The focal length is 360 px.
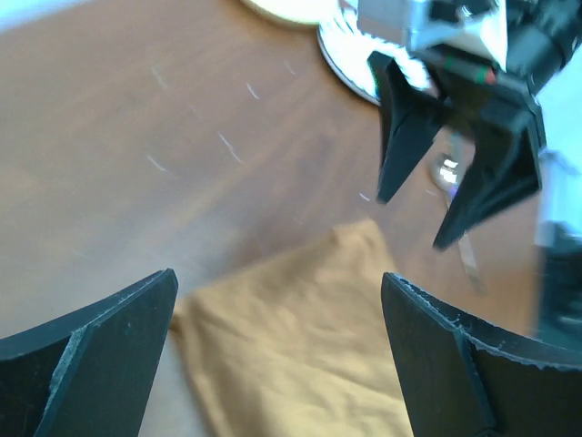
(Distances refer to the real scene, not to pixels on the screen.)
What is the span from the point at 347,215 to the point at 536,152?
0.774ft

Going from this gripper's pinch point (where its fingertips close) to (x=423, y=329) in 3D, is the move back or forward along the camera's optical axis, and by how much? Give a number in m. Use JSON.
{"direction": "back", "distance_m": 0.047}

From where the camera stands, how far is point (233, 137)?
402 mm

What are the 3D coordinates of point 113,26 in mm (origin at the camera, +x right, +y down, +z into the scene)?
(-209, -221, 399)

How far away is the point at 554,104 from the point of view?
0.65 m

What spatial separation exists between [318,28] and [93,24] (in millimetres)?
317

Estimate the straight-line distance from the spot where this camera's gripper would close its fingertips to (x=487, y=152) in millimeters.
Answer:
142

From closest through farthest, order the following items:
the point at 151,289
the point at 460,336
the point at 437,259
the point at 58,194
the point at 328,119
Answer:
the point at 460,336
the point at 151,289
the point at 58,194
the point at 437,259
the point at 328,119

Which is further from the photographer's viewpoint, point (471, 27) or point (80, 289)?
point (80, 289)

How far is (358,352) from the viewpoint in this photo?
34.8 cm

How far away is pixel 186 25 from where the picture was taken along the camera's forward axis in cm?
44.9

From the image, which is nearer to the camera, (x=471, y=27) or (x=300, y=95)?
(x=471, y=27)

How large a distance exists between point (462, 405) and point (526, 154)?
0.18 meters

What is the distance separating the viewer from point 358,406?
0.33 meters

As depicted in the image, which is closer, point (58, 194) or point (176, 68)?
point (58, 194)

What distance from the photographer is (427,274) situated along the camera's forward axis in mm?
434

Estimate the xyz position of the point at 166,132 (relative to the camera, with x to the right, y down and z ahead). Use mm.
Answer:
(-136, -93, 369)

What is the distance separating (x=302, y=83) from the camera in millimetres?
495

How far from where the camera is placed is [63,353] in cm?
7.6

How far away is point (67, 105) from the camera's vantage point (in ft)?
1.10

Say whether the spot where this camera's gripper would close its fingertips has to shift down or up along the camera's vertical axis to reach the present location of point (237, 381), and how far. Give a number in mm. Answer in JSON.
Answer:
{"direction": "down", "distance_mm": 108}

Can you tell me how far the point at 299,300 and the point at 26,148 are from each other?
0.28 m

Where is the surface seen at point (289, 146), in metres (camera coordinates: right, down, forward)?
(-0.009, -0.092, 0.433)

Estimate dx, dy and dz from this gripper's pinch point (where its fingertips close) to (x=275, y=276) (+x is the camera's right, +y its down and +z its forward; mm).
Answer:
(-12, 29, 200)

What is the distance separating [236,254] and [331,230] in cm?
11.6

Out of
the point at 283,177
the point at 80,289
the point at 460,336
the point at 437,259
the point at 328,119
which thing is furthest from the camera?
the point at 328,119

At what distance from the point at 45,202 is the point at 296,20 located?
0.42 metres
